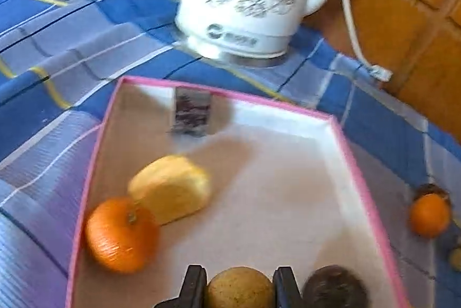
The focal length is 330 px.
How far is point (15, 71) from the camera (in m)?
0.240
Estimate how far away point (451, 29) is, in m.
0.384
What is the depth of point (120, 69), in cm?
28.3
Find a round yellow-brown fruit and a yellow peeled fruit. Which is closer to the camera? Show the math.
Round yellow-brown fruit: pixel (238, 295), depth ~ 10.2 cm
Yellow peeled fruit: pixel (174, 187), depth ~ 18.8 cm
Depths: 10.2 < 18.8
Closer to the camera: round yellow-brown fruit
